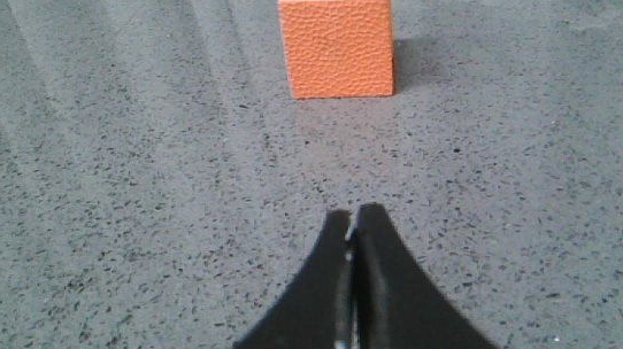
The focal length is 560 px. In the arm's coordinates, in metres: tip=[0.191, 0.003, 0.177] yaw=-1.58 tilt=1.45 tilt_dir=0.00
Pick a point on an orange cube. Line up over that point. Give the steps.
Orange cube: at (332, 6)
Where the gripper would land: below the image
Gap right in the image ≈ -0.017 m
Gap up in the image ≈ 0.197 m
Image right, in the arm's axes = (cos(yaw), sin(yaw)) = (cos(-1.58), sin(-1.58)) = (-0.009, -1.000)
Image up, in the arm's axes = (-sin(yaw), cos(yaw)) = (1.000, -0.009)
Move = gap right × image right + gap up × image up = -0.017 × (-0.009, -1.000) + 0.197 × (1.000, -0.009) = (0.197, 0.015) m
New position = tip + move = (0.191, 0.003) + (0.197, 0.015) = (0.388, 0.018) m
Distance to move = √(0.197² + 0.015²) = 0.198 m
Already lined up (within 0.02 m)? 0.198 ≥ 0.02, so no
